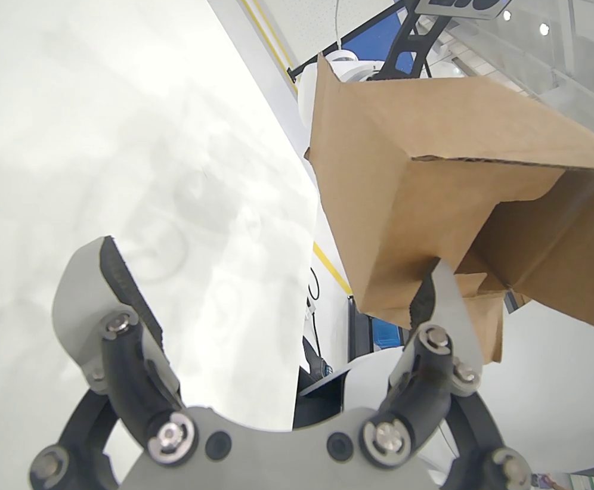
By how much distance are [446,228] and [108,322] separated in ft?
0.379

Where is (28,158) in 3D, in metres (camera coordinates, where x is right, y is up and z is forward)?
(-0.202, 0.066, 0.195)

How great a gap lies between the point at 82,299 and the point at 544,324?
513 millimetres

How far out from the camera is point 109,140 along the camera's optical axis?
26.2 cm

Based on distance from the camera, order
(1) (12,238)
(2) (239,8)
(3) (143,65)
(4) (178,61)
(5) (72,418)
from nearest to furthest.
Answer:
(5) (72,418) < (1) (12,238) < (3) (143,65) < (4) (178,61) < (2) (239,8)

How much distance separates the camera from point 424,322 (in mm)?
92

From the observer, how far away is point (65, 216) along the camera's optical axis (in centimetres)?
21.0

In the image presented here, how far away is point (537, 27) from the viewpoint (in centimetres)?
396.5

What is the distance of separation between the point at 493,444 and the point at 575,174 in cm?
10.0

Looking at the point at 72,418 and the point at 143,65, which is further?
the point at 143,65

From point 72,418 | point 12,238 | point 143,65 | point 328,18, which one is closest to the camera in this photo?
point 72,418

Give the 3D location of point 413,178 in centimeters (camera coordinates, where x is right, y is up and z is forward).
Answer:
(3.6, 2.1, 9.0)

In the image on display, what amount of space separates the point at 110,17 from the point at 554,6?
566.4 centimetres

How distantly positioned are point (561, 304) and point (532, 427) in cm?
36.2

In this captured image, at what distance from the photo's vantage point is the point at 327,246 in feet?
7.708

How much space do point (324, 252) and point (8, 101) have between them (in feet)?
6.904

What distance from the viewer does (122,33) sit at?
0.310 meters

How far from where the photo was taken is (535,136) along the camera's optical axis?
100 mm

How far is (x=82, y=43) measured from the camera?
259 millimetres

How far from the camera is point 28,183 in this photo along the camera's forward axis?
19.1 cm

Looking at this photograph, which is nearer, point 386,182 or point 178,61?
point 386,182

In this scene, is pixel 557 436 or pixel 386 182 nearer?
pixel 386 182

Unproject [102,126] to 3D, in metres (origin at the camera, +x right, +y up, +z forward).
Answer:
(-0.187, 0.115, 0.259)
